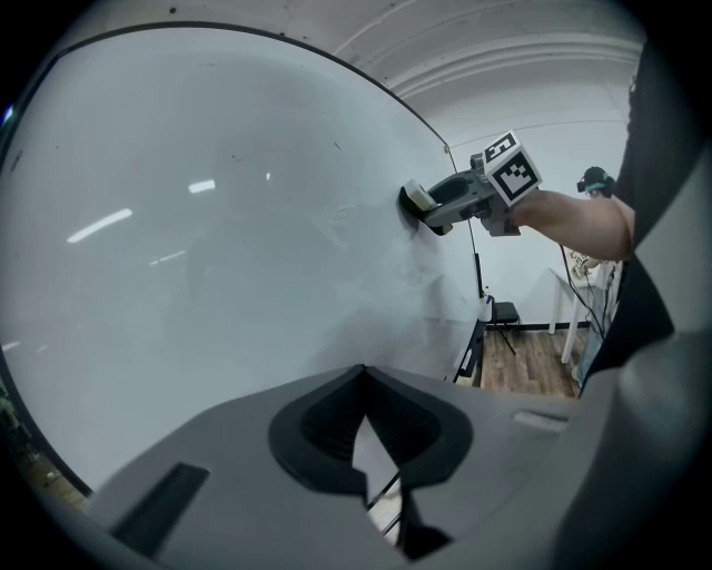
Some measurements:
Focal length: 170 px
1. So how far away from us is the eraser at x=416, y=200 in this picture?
Somewhere near 25.8 cm.
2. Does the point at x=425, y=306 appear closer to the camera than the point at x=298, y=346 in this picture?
No
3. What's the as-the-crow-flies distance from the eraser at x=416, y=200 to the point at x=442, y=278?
Around 21.7 cm.
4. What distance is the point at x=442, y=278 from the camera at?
It's 39.4 cm away.
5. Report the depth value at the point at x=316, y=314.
It's roughly 16.3 cm from the lens.
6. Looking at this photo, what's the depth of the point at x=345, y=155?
19.6 cm or so.
